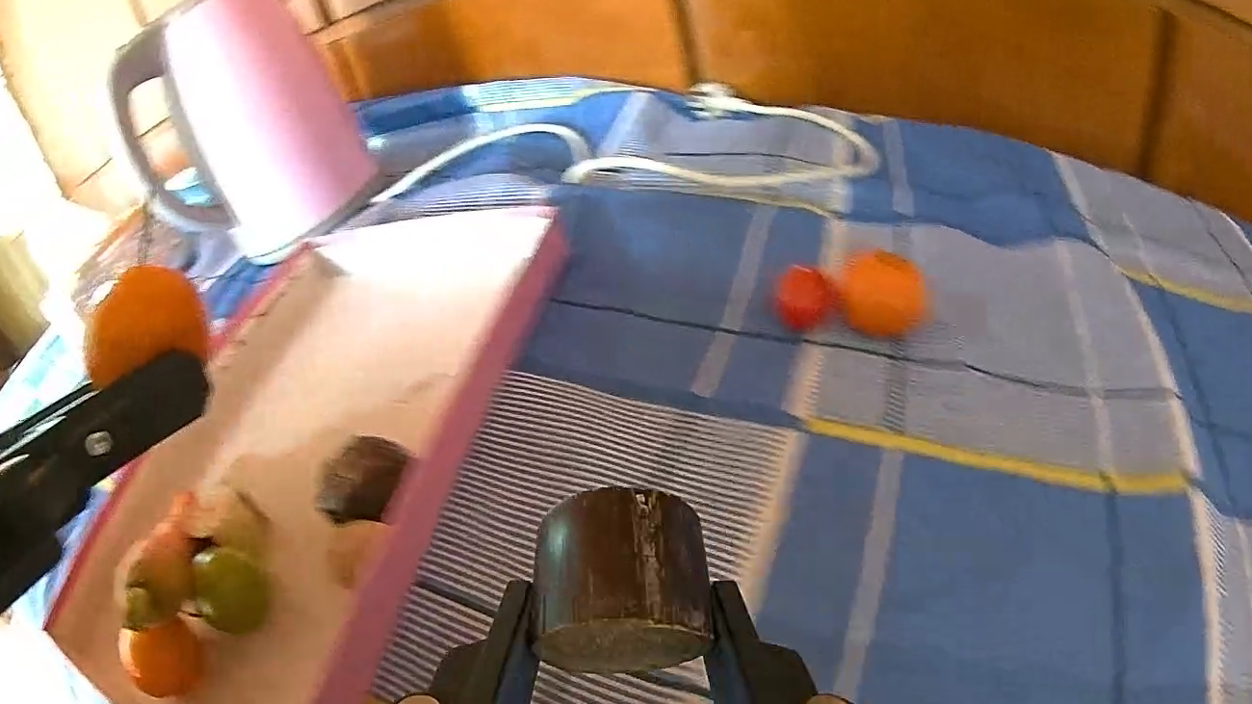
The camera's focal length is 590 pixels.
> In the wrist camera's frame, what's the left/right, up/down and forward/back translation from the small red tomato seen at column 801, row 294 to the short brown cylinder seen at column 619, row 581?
left: 76 mm, down: 84 mm, back: 138 mm
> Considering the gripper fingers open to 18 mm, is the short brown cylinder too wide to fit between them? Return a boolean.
true
